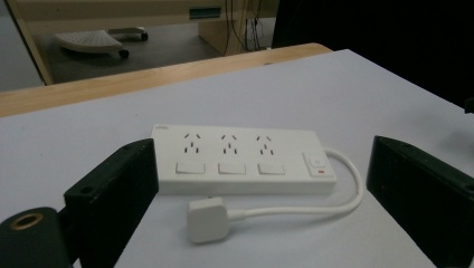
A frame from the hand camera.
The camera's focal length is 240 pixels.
Give me the depth of the surface at [320, 83]. Roughly is fine. Spell it out.

four hundred eighty-nine millimetres

Would you say the surface at [255, 166] is behind the surface at [275, 257], depth-wise, from the camera's view? Return a boolean.

true

Ranking the surface at [298, 177] and the surface at [438, 153] by distance from the camera, which comes out farther?

the surface at [438, 153]

What distance separates the surface at [164, 166] from the camera? Roughly is fine. Spell it out.

two hundred fifty-one millimetres

